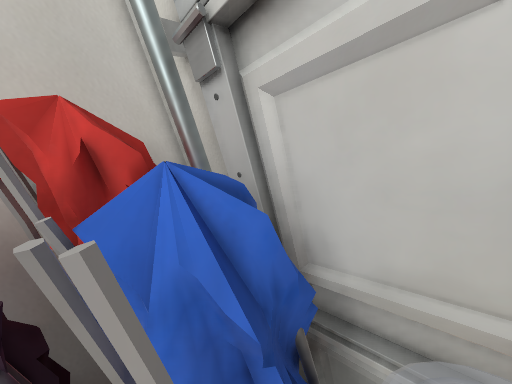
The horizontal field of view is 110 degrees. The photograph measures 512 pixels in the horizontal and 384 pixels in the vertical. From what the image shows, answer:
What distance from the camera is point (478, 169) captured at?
16.2 cm

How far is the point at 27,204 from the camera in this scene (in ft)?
0.567

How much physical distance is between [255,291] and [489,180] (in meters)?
0.226

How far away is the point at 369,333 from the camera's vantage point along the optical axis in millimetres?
308

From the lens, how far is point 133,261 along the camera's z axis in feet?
0.470

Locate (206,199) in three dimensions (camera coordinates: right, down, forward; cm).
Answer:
(-4.2, 0.6, 15.6)

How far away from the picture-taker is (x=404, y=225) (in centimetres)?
21.5

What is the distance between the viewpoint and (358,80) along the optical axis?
0.624 ft

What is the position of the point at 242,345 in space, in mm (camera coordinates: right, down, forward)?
(-10, 116, 137)

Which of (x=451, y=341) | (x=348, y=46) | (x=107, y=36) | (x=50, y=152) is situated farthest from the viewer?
(x=107, y=36)

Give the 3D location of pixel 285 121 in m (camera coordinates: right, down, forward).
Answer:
(0.042, -0.100, 0.259)

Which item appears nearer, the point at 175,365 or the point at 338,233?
the point at 175,365

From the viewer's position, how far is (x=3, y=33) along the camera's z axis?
28.2 centimetres

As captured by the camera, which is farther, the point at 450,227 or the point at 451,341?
the point at 451,341

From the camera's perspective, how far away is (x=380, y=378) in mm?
325

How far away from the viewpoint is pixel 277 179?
0.297m

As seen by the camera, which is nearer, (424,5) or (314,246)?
(424,5)

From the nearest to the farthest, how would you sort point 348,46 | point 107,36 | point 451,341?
point 348,46 < point 451,341 < point 107,36

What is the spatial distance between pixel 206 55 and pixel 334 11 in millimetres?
162

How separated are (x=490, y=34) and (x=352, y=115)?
100 millimetres

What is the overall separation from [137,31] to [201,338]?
1.938 feet

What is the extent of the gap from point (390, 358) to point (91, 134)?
20.65 inches

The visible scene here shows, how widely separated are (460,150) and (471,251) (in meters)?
0.107
